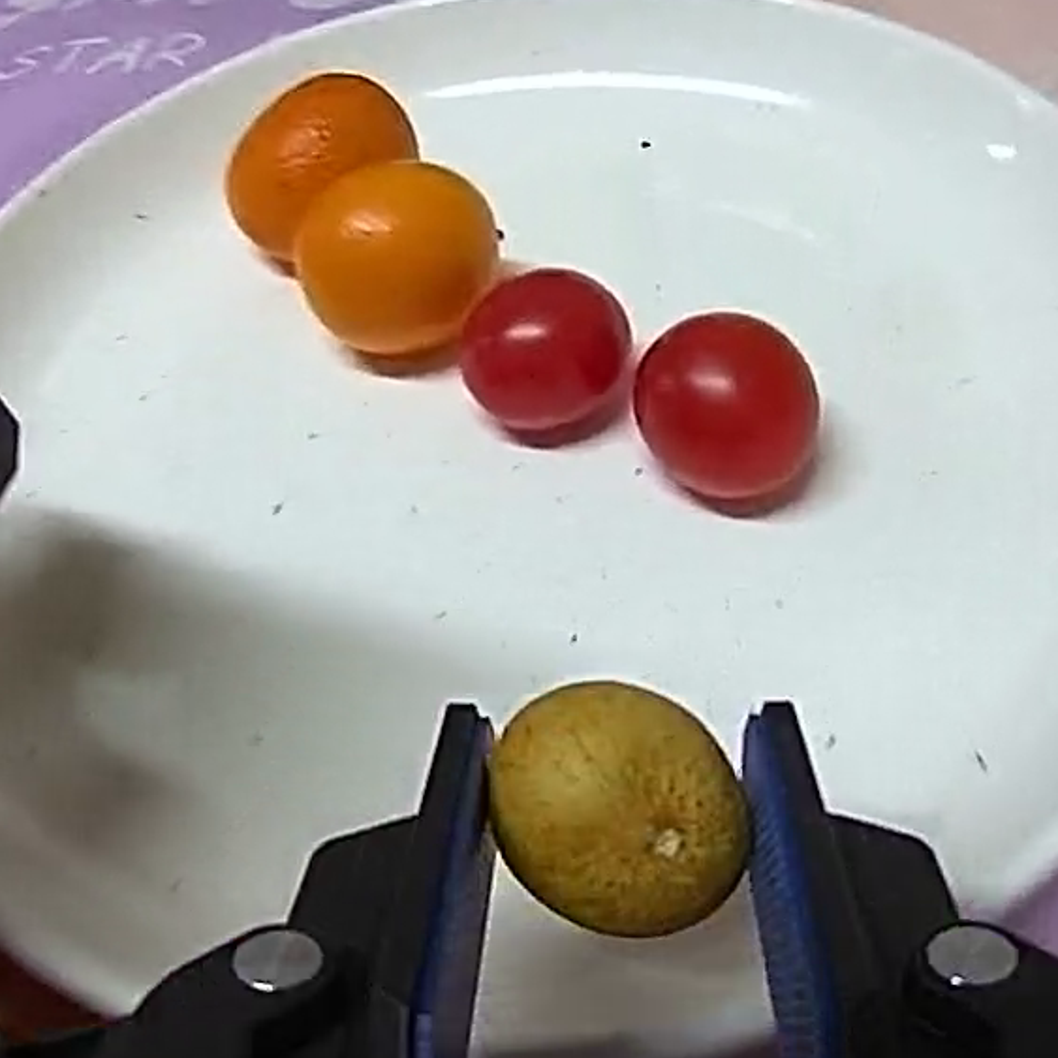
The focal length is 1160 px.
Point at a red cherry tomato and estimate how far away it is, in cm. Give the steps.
Pixel: (720, 395)
Endpoints: (726, 314), (726, 504)
Apparent span = 504 − 314 = 190 px
True span ≈ 3.1 cm
Distance from the camera = focal length × true span ÷ apparent span = 1160 × 3.1 ÷ 190 = 18.9 cm
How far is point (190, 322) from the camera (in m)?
0.242
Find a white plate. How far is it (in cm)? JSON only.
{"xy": [198, 649], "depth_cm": 18.4}
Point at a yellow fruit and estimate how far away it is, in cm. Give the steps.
Pixel: (617, 810)
Endpoints: (491, 809), (746, 809)
Apparent span = 746 − 491 = 255 px
True span ≈ 2.3 cm
Distance from the camera = focal length × true span ÷ apparent span = 1160 × 2.3 ÷ 255 = 10.5 cm
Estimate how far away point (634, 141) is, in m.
0.271
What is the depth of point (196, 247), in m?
0.256
